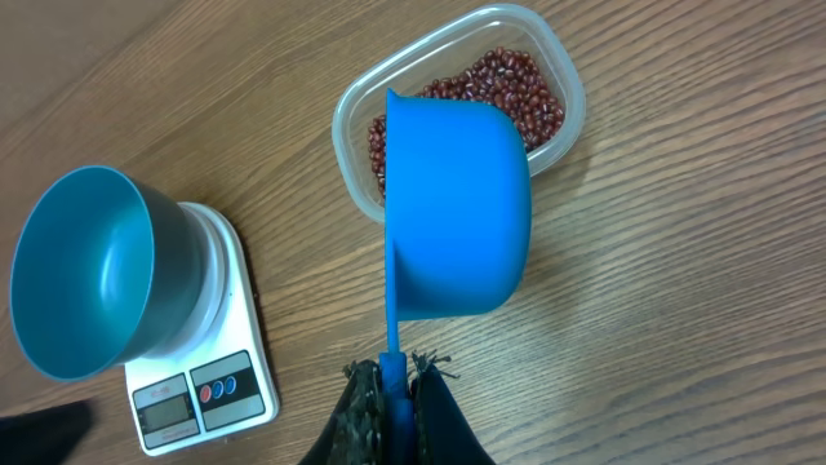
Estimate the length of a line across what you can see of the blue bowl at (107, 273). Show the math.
Real size ≈ 16.4 cm
Edge pixels: (51, 377), (149, 188)
Size in pixels = √((149 − 51)² + (377 − 188)²) = 213 px
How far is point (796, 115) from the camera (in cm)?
26.4
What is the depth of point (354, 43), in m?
0.393
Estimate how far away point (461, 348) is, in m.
0.314
